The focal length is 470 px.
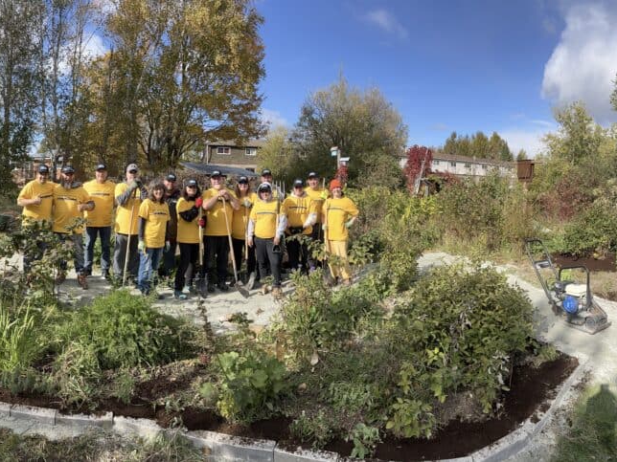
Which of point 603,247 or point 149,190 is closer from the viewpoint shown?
point 149,190

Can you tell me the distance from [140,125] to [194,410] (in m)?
23.6

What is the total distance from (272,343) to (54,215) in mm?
4124

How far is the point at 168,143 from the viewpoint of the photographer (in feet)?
83.2

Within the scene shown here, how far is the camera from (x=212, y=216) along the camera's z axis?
6601mm

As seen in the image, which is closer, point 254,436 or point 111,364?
point 254,436

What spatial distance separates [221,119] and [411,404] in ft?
82.0

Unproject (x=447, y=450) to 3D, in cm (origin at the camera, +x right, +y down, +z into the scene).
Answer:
(88, 140, 306)

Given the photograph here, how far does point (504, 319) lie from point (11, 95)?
22.2 metres

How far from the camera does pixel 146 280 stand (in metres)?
6.13

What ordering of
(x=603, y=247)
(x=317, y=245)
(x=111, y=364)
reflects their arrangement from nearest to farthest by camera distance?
(x=111, y=364)
(x=317, y=245)
(x=603, y=247)

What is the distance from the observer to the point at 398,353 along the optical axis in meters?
3.45

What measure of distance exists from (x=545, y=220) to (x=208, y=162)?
132 ft

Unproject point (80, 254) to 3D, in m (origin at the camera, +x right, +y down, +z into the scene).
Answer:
(-3.32, 0.35, 6.56)

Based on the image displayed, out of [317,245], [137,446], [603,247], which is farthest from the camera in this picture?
[603,247]

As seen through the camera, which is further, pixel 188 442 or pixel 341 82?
pixel 341 82

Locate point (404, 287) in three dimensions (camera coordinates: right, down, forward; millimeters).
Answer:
(1228, 733, 6177)

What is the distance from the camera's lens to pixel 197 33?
869 inches

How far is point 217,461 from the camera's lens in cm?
294

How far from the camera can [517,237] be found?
9261 millimetres

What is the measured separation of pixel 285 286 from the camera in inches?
272

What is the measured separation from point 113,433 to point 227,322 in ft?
7.33

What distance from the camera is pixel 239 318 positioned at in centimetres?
402
